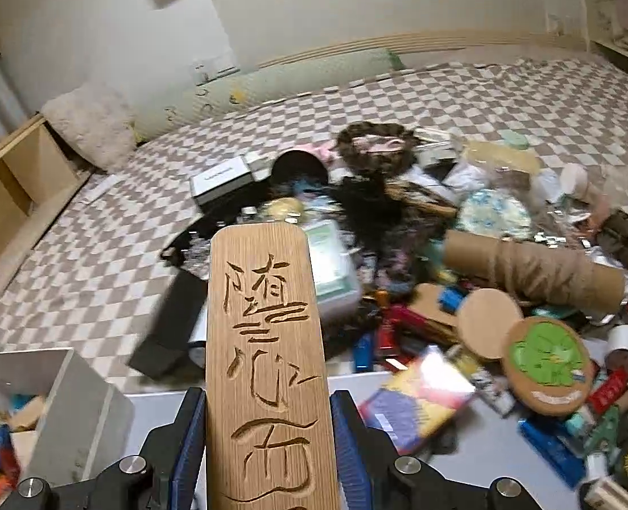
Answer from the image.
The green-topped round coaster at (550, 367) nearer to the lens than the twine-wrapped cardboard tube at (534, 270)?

yes

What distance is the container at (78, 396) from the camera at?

27.0 centimetres

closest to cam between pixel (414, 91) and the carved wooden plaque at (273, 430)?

the carved wooden plaque at (273, 430)

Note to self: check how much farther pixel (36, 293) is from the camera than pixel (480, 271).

26.0 centimetres

